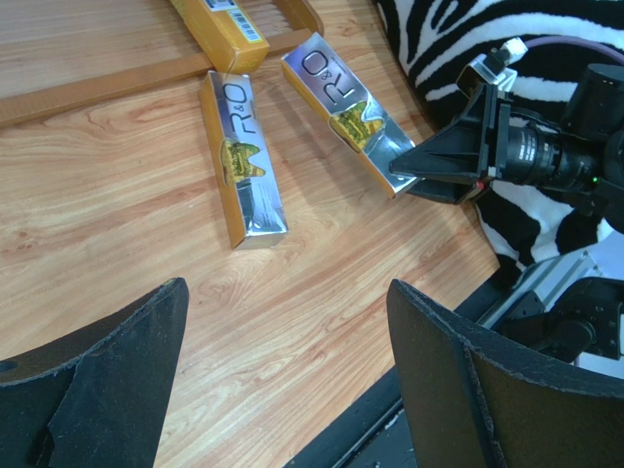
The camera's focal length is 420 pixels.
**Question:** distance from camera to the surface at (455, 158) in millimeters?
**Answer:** 420

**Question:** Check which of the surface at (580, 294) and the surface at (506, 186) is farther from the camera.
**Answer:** surface at (506, 186)

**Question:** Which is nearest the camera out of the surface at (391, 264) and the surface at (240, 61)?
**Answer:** surface at (240, 61)

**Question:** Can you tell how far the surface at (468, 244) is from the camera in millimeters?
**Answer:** 610

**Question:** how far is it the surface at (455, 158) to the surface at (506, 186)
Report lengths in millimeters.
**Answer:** 198

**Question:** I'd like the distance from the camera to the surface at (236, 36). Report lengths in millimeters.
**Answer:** 438

